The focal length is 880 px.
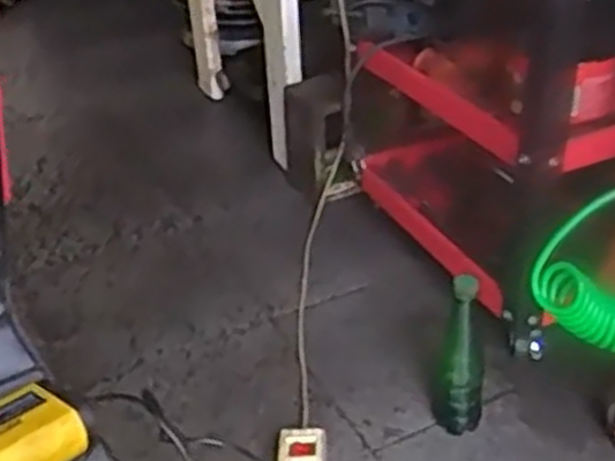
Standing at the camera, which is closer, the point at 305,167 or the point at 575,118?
the point at 575,118

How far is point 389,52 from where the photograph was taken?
4.218 feet

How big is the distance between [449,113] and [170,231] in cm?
55.8

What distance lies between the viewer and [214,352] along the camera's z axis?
126.8 centimetres

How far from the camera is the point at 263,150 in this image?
1.757 m

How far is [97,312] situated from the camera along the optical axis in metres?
1.356

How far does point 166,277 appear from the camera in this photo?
1.416m

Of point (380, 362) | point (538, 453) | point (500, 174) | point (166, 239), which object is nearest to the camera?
point (538, 453)

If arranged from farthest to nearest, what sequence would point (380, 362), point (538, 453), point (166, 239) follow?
point (166, 239)
point (380, 362)
point (538, 453)

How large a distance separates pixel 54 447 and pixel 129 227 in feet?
2.816

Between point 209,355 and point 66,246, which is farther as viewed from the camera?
point 66,246

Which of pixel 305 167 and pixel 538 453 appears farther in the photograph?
pixel 305 167

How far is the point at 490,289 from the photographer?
1180 mm

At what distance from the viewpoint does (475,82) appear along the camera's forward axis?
1193 millimetres

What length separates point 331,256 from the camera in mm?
1404

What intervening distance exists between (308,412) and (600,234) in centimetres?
42.6

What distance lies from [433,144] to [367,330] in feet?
1.192

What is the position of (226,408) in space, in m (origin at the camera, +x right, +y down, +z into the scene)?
(-0.105, 0.233, 1.179)

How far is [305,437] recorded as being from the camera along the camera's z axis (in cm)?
105.5

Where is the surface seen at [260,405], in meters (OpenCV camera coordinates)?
(-0.060, 0.225, 1.157)

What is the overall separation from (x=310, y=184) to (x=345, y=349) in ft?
1.428

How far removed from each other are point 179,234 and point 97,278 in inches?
6.34

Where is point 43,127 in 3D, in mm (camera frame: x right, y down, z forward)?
(-545, -215, 1858)
